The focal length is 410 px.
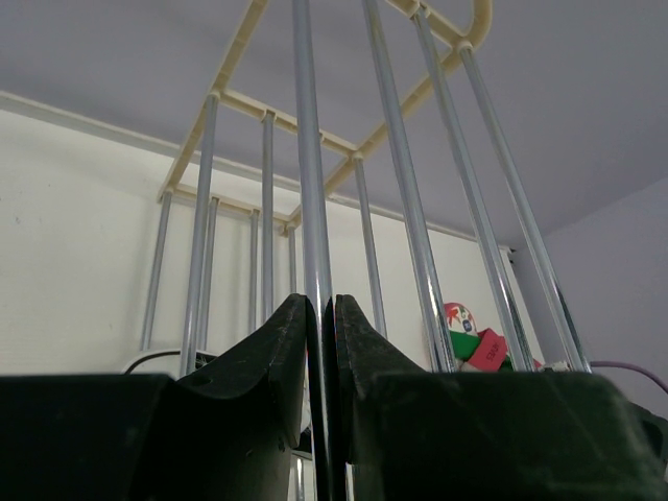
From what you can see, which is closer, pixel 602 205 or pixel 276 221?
pixel 276 221

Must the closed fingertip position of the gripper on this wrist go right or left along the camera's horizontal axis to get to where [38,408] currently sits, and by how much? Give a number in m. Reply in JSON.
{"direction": "left", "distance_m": 0.018}

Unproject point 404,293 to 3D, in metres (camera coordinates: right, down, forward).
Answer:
(0.116, 0.065, 0.705)

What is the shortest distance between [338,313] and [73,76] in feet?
1.64

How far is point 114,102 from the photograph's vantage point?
49.2 cm

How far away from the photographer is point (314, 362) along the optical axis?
0.12 m

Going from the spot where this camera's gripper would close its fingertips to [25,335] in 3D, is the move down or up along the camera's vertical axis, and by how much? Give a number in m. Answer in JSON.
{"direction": "down", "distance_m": 0.057}

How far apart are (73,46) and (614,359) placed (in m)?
1.00

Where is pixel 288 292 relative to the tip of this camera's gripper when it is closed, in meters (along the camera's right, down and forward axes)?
(-0.061, 0.034, 0.411)

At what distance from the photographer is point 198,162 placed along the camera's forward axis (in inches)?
21.80

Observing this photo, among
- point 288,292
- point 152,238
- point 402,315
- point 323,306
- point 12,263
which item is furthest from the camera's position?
point 402,315

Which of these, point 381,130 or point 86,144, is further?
point 86,144

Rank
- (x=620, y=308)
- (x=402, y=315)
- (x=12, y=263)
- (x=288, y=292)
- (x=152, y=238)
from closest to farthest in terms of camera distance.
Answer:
(x=12, y=263) → (x=152, y=238) → (x=288, y=292) → (x=402, y=315) → (x=620, y=308)

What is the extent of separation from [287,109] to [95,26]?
218 millimetres

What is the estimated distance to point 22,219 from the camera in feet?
1.37

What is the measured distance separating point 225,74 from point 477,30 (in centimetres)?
21.8

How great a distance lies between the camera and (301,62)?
0.649 feet

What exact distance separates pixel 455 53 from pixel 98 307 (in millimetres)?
422

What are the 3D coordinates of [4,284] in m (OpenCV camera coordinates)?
(-0.316, 0.027, 0.384)

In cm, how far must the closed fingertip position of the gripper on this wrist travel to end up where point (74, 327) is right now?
36.1

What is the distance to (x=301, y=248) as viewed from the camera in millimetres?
609

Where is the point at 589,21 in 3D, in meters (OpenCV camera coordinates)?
(0.288, -0.269, 0.462)

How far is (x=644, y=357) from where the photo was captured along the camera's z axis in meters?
0.76

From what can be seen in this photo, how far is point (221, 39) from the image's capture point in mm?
436

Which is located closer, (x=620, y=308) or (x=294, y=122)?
(x=294, y=122)

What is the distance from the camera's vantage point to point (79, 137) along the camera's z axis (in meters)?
0.49

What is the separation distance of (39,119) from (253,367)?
545 millimetres
